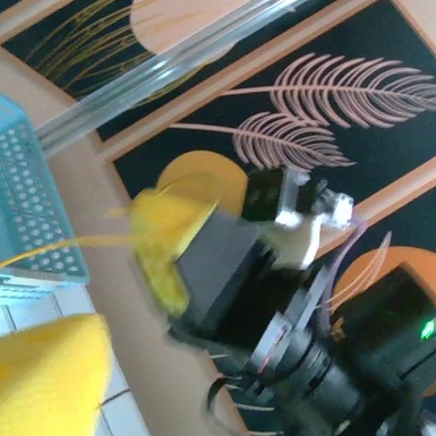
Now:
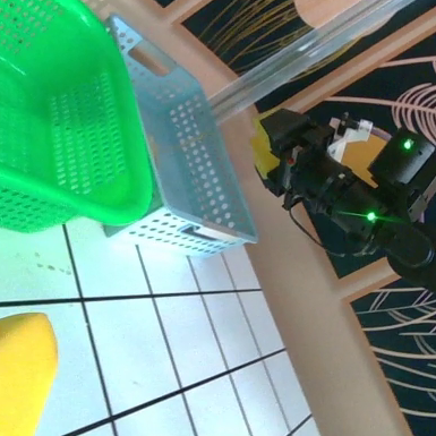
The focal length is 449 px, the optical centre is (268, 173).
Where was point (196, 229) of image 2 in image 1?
[6, 280]
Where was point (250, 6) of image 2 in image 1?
[83, 30]
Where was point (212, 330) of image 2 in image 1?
hidden
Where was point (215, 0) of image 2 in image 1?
[40, 23]
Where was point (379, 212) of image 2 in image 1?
moved
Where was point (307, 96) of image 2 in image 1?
[151, 123]
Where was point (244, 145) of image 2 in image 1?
[84, 174]
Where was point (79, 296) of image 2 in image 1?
out of view
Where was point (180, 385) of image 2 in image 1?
out of view
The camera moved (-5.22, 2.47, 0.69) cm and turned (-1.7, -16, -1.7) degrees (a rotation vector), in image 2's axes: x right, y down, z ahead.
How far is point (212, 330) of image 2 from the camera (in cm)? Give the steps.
Match in image 1: hidden, so can't triangulate
Depth by eye ~ 55.1 cm
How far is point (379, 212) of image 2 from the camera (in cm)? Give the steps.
Match in image 1: it moved, so can't triangulate
Depth by eye ~ 46.0 cm
